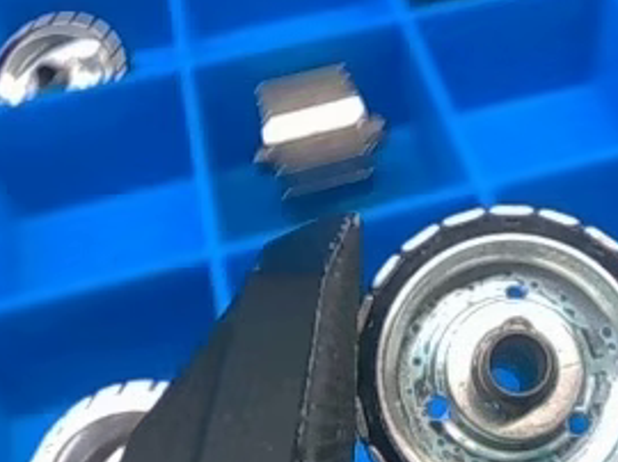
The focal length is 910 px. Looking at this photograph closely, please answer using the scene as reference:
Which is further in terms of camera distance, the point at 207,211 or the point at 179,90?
the point at 179,90

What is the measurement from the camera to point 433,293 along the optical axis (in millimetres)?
107

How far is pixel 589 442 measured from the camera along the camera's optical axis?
10.1cm

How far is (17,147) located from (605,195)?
5.26 inches

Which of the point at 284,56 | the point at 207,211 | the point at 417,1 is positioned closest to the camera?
the point at 207,211

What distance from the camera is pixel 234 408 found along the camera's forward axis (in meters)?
0.073

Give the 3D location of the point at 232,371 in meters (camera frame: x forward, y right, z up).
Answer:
(0.076, -0.006, -0.012)

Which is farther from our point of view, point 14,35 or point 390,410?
point 14,35

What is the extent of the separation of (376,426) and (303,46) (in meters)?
0.120

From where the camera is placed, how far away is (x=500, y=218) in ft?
0.350

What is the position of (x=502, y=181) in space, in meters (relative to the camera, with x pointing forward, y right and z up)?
(0.168, 0.037, 0.010)

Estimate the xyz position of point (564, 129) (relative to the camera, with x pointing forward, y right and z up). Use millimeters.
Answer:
(216, 64, 26)

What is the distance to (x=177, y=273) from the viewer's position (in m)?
0.168

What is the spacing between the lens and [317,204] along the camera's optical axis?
0.204 meters

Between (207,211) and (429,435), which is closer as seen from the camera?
(429,435)

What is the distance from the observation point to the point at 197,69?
205mm

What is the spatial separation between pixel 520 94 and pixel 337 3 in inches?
2.56

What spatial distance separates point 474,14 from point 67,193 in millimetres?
107

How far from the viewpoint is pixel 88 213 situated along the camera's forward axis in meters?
0.223

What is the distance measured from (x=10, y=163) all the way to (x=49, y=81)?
0.077 feet

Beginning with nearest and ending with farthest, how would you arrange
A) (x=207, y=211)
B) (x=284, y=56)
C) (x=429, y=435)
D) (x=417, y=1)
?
(x=429, y=435), (x=207, y=211), (x=284, y=56), (x=417, y=1)

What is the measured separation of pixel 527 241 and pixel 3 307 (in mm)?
103

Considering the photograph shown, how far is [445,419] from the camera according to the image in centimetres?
10.4
